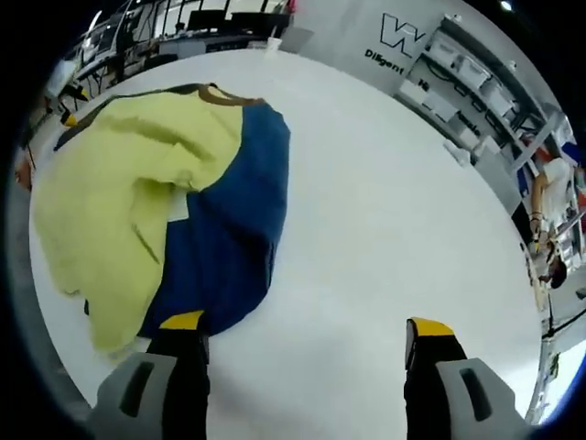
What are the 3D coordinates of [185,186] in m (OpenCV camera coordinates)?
(-0.109, -0.039, 0.151)

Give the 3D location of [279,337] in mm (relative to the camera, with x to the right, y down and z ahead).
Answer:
(-17, 76, 121)

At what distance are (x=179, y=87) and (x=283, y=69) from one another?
347 millimetres

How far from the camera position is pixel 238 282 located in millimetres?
124

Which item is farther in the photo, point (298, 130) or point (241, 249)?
point (298, 130)

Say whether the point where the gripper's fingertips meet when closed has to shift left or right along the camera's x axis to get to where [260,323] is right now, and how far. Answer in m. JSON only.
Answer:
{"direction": "left", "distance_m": 0.042}

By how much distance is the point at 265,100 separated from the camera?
0.947 ft

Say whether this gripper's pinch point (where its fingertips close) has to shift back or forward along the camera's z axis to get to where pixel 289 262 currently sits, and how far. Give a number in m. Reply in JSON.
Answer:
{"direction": "forward", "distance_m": 0.026}

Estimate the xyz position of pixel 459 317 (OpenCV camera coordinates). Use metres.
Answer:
(0.205, 0.117, 0.175)

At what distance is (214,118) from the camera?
0.696 ft

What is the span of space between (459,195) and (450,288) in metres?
0.288

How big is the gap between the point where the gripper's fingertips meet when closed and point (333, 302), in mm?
23

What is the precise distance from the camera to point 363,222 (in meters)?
0.200

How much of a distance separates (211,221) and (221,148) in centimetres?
9.5

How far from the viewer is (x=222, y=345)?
4.18 inches

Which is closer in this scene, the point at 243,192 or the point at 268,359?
the point at 268,359

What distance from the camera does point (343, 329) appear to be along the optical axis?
5.38 inches

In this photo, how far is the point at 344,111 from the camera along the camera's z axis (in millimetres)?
356

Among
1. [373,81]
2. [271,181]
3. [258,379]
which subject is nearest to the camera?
[258,379]

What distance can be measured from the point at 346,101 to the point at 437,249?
406 mm

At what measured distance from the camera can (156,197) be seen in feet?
0.453

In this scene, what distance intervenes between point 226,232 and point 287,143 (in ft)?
0.459

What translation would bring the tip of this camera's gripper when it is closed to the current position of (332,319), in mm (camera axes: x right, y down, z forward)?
(11, 15, 11)

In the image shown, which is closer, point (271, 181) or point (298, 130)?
point (271, 181)

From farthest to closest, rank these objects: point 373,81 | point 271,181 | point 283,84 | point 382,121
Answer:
1. point 373,81
2. point 382,121
3. point 283,84
4. point 271,181

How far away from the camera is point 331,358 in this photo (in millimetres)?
122

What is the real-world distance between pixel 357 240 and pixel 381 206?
0.225ft
